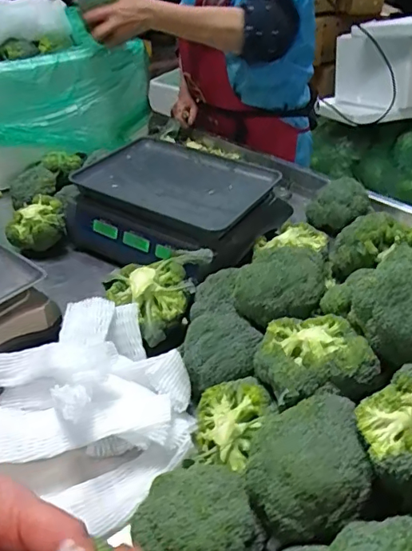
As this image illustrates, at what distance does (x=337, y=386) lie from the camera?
0.52 m

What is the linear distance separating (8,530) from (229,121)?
4.040ft

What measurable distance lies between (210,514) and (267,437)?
0.09 meters

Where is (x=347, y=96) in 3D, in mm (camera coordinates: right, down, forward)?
(598, -756, 2127)

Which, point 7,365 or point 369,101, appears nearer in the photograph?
point 7,365

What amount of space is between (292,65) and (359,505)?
100.0cm

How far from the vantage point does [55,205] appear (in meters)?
0.93

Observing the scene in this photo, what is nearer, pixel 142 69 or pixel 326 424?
pixel 326 424

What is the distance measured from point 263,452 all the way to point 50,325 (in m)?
0.40

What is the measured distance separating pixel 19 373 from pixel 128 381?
0.454 feet

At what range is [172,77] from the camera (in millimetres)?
2721

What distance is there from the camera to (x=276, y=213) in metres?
0.96

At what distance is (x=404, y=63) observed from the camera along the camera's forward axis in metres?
1.85

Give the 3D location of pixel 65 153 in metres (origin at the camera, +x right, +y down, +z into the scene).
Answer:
(-0.314, -0.273, 1.114)

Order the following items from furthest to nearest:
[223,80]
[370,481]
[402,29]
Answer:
[402,29] > [223,80] > [370,481]

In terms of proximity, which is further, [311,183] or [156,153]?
[311,183]

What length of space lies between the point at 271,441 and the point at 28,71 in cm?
90.4

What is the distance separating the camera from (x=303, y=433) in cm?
46.4

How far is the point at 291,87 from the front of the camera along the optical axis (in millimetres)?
1243

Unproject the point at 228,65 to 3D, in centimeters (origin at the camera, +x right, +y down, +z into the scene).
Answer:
(5.3, -48.9, 117.0)

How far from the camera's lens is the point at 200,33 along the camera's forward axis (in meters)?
1.03

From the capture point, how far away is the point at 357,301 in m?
0.55

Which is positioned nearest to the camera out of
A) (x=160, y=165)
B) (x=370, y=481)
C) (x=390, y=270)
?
(x=370, y=481)
